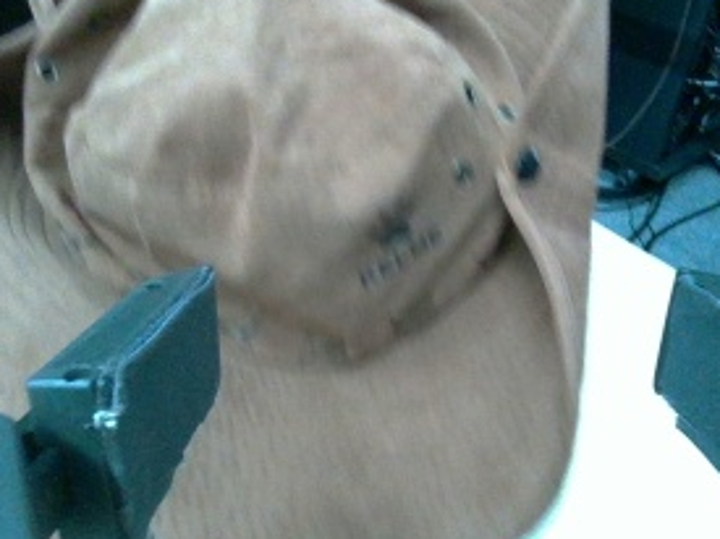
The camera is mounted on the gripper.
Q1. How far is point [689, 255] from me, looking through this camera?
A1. Approximately 1.407 meters

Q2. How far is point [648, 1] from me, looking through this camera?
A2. Approximately 1.279 meters

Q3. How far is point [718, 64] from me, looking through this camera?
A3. Approximately 1.528 meters

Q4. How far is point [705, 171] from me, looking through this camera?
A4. Approximately 1.697 meters

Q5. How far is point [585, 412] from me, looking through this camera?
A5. Approximately 0.368 meters

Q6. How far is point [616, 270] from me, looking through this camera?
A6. Approximately 0.473 meters

